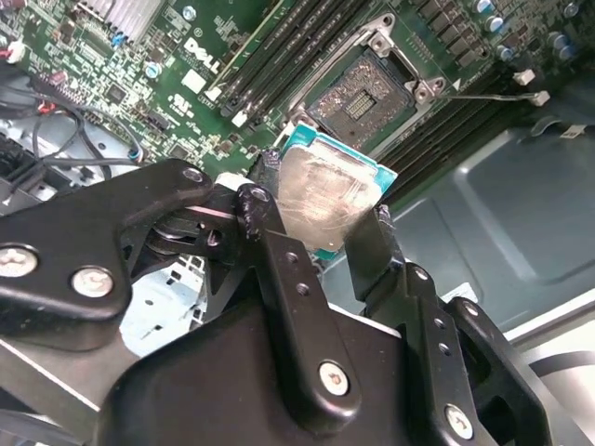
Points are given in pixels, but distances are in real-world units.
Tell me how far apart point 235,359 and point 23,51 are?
28.2 centimetres

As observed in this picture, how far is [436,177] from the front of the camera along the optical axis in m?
0.292

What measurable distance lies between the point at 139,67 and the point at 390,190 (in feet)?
0.673

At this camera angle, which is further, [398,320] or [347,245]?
[347,245]

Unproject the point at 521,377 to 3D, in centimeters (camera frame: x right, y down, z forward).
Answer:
(5.7, 4.0, 9.2)

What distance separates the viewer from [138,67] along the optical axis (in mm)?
248

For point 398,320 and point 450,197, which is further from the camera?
point 450,197

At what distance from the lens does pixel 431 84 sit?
250 millimetres

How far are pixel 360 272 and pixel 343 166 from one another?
40mm

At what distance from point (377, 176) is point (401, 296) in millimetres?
52

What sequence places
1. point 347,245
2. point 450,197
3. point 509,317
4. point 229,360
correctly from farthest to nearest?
point 450,197 > point 509,317 > point 347,245 > point 229,360

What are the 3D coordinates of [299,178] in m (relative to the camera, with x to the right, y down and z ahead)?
(0.002, -0.016, 0.141)

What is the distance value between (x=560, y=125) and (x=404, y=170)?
0.103 m

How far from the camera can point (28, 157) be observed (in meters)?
0.236

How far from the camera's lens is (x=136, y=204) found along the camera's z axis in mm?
83

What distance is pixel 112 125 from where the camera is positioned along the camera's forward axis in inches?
10.69

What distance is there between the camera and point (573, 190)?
20.6 cm

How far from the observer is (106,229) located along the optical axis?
0.072 meters

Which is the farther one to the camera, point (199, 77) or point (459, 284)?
point (199, 77)

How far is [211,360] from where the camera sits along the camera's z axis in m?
0.062

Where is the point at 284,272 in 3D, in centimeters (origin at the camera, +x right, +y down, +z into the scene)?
(-0.2, 1.1, 8.1)

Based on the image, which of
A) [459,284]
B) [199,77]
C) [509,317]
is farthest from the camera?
[199,77]

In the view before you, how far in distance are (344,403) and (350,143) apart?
23.3 centimetres
